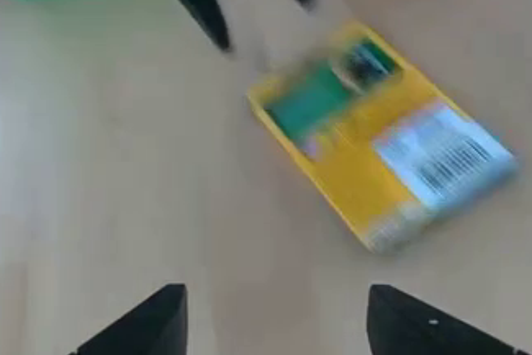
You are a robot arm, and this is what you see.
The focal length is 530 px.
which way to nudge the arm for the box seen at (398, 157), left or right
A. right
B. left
A.
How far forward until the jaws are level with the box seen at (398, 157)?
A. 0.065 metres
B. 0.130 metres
B.
